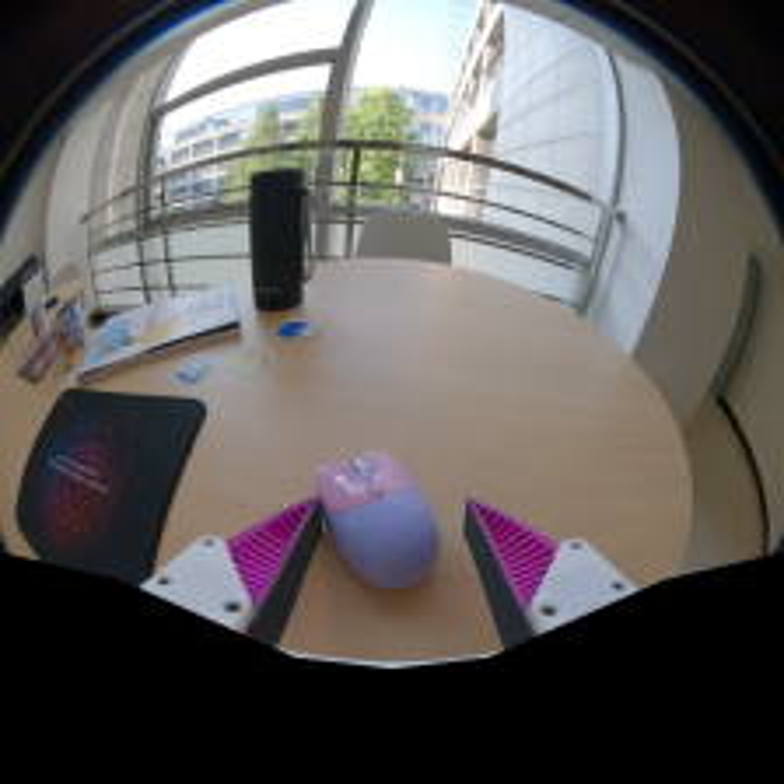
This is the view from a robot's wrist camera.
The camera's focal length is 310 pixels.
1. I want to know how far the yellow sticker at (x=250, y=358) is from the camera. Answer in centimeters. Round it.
32
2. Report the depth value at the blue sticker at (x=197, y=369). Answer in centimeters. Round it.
30
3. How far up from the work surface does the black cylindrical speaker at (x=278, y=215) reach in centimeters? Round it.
20
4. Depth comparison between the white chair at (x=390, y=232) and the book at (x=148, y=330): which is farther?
white chair
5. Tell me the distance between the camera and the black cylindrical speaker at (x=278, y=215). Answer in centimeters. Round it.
33
